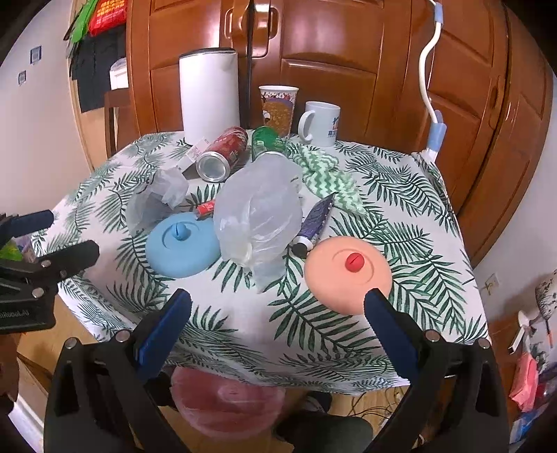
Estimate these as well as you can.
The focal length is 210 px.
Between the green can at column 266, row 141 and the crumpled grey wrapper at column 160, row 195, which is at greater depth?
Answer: Probably the green can.
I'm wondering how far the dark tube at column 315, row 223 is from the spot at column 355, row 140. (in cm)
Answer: Close to 39.4 centimetres.
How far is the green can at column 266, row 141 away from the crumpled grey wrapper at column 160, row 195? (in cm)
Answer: About 20.0 centimetres.
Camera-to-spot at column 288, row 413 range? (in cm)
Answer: Approximately 47.3 centimetres.
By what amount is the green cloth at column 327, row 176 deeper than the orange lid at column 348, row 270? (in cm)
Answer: Around 10.4 centimetres deeper.
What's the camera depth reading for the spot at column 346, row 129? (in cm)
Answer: 49.3 centimetres, roughly.
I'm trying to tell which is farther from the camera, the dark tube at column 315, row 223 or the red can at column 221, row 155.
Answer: The more distant is the red can.
